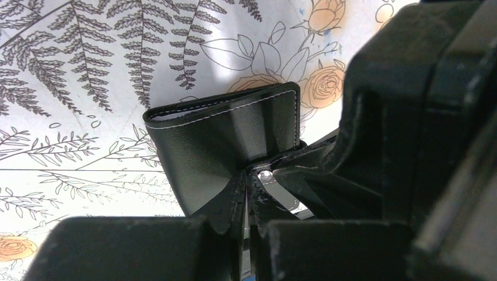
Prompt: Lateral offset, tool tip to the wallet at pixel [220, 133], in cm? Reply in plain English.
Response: The sideways correction needed to align the end effector with the wallet at pixel [220, 133] is 1.2 centimeters left.

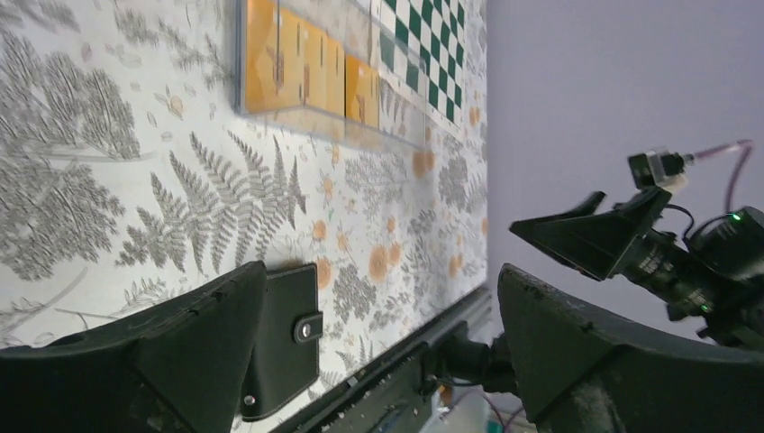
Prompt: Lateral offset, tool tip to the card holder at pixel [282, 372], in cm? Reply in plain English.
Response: The sideways correction needed to align the end effector with the card holder at pixel [282, 372] is 7.5 centimeters left.

